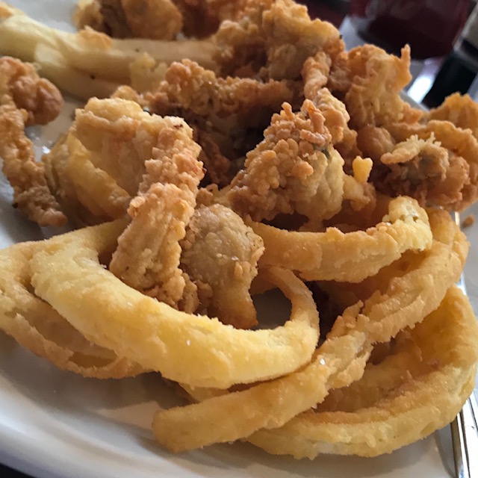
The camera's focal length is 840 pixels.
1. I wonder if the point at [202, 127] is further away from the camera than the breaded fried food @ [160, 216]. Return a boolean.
true
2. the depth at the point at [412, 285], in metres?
0.253 metres
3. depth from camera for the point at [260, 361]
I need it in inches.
8.3 inches
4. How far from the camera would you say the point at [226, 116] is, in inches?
12.0 inches
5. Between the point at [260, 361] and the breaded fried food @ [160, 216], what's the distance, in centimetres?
4.6 centimetres
